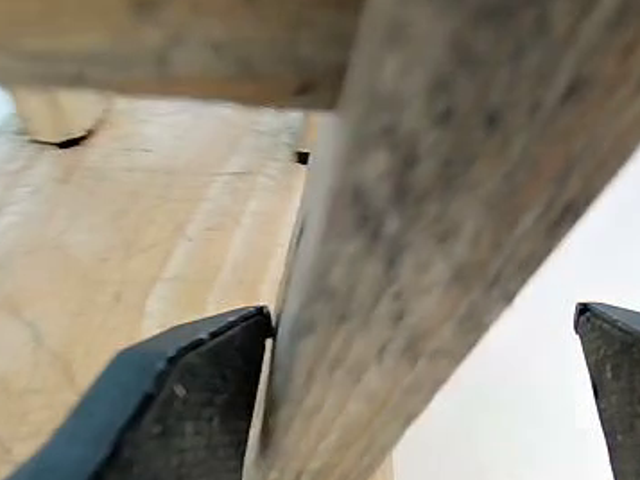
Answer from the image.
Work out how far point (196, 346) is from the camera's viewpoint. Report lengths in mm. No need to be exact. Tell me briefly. From the lens, point (196, 346) is about 77 mm away.
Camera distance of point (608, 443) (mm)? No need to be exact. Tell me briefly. The range from the camera to point (608, 443) is 80 mm.
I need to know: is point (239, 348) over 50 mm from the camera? yes
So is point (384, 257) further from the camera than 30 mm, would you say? yes
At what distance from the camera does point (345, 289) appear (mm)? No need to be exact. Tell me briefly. The distance between the lens and point (345, 289) is 65 mm.
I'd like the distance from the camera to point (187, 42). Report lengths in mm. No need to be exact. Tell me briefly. From the lens, point (187, 42) is about 56 mm away.
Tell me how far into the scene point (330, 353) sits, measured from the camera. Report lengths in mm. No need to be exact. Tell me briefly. The distance from the camera to point (330, 353) is 74 mm.
